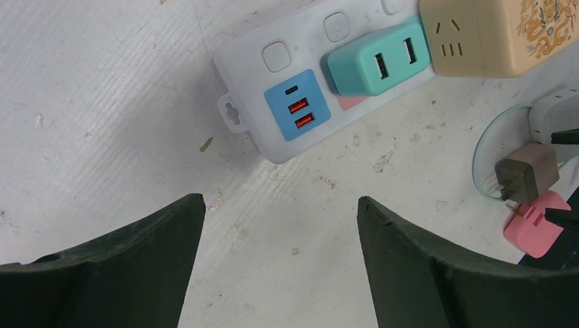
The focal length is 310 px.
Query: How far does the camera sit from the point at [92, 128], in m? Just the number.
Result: 0.187
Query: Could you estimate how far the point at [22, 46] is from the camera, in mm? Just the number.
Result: 168
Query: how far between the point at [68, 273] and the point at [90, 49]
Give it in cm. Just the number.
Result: 16.1
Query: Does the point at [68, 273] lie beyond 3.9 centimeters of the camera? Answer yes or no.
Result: Yes.
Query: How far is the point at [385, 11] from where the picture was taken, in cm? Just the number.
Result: 19.4
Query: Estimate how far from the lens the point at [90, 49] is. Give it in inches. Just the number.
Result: 7.0
